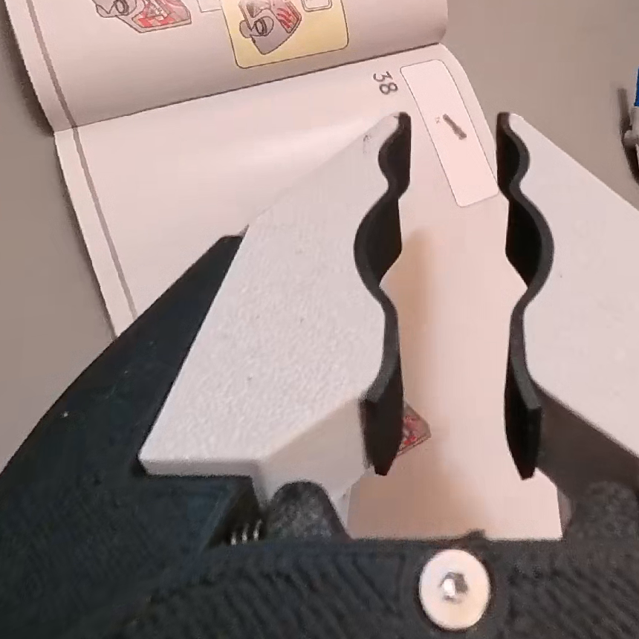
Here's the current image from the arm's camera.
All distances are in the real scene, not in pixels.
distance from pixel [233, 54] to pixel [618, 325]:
0.146 m
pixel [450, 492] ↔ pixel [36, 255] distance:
0.131 m
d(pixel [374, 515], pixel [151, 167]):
0.117 m
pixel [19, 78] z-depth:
0.184 m
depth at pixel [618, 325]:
0.074 m
